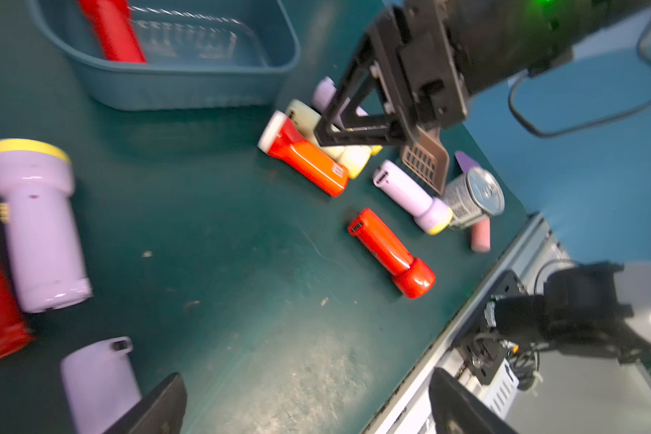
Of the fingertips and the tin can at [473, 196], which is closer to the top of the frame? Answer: the tin can at [473, 196]
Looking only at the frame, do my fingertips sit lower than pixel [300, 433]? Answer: no
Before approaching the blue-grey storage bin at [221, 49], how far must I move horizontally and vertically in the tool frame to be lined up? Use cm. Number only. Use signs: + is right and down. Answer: [-11, -14]
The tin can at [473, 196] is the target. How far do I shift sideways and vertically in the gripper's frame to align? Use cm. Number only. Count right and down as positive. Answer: [23, 3]
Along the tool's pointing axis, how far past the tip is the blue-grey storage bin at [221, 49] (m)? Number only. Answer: 0.33
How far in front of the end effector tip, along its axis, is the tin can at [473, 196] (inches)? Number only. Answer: 10
